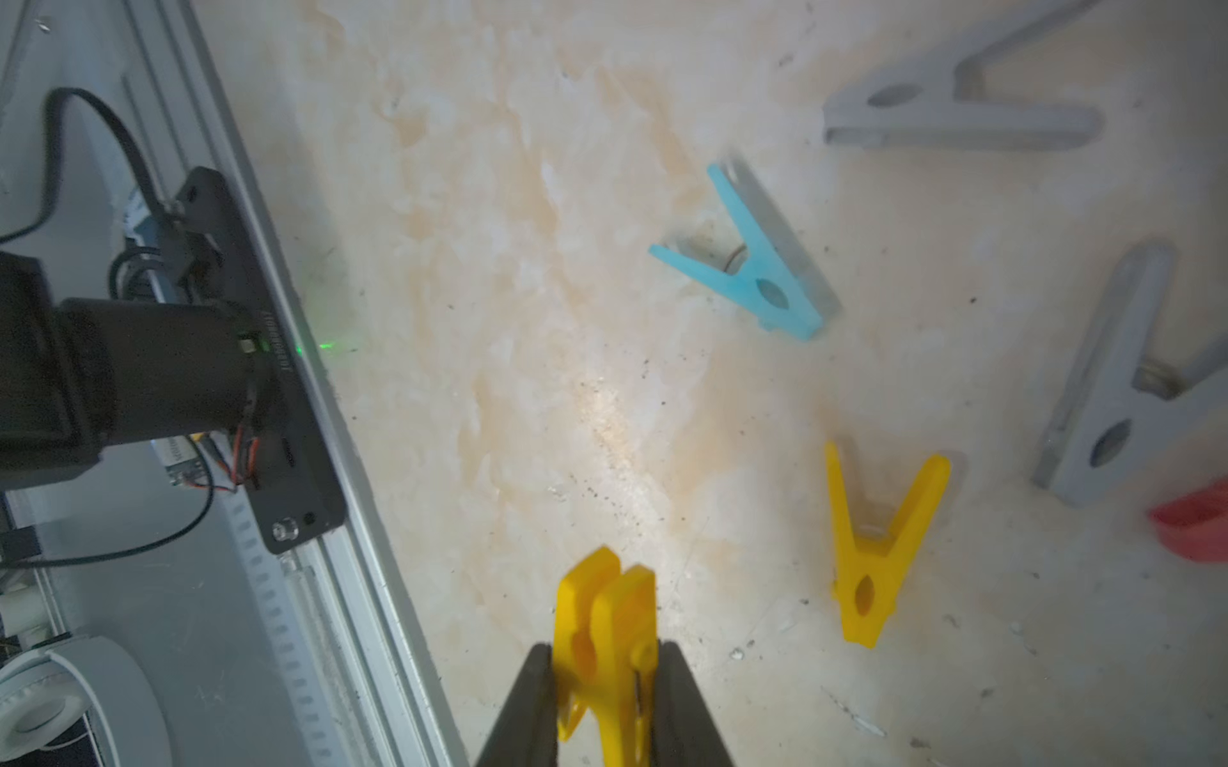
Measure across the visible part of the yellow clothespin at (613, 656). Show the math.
Actual size ~ 2.0 cm
Edges: (552, 651), (658, 661)
Size in pixels = sqrt((658 - 552)**2 + (661 - 651)**2) = 106 px
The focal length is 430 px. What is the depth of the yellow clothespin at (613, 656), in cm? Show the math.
Depth = focal length * actual size / size in pixels = 430 * 2.0 / 106 = 8.1 cm
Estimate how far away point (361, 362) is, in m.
0.225
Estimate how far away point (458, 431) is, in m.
0.202
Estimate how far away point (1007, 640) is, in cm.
12.2
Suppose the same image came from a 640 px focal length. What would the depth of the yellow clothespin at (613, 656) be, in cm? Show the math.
Depth = focal length * actual size / size in pixels = 640 * 2.0 / 106 = 12.1 cm
